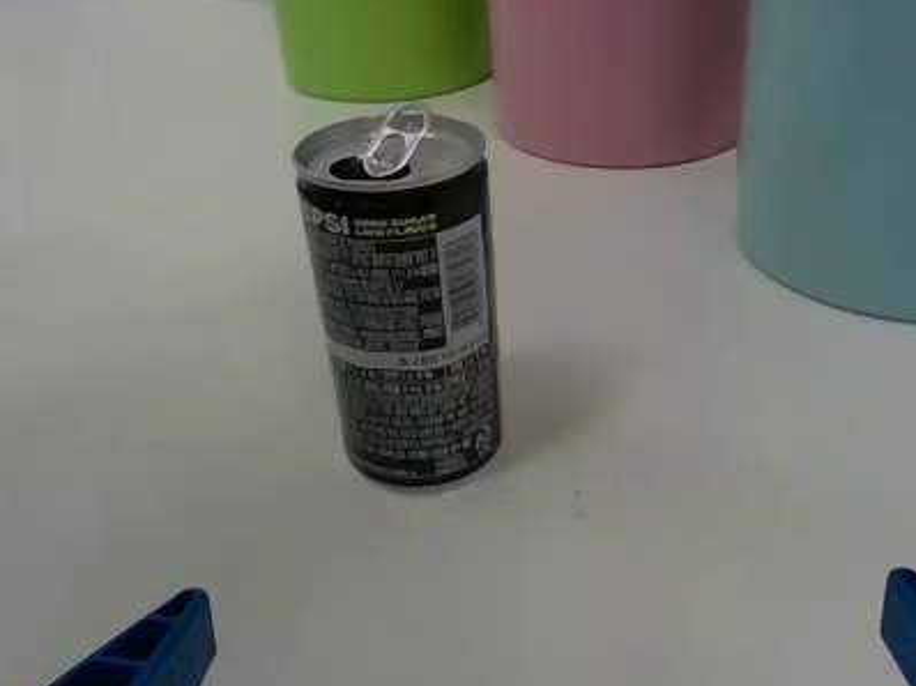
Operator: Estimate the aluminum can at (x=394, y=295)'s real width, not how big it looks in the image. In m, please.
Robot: 0.049
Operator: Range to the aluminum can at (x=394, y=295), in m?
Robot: 0.242
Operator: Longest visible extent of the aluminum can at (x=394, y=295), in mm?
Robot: 112
